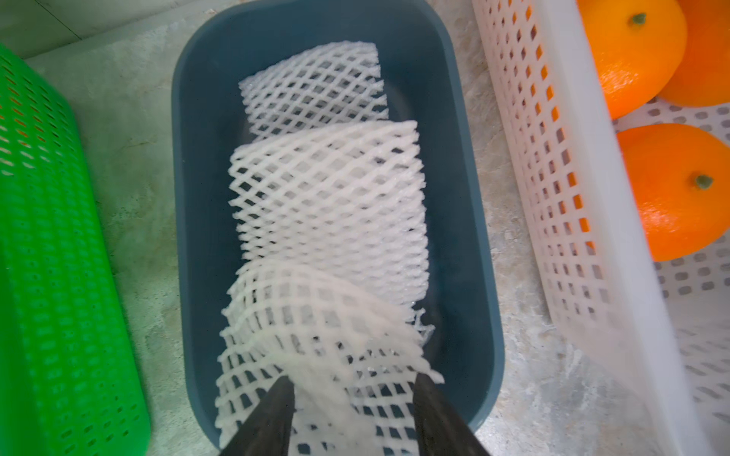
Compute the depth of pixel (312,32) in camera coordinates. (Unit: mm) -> 162 mm.
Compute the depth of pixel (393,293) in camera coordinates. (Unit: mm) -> 139 mm.
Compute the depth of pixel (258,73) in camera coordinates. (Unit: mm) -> 175 mm.
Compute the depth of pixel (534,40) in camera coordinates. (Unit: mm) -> 132 mm.
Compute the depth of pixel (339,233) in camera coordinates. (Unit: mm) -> 130 mm.
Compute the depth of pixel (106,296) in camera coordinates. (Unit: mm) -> 182 mm.
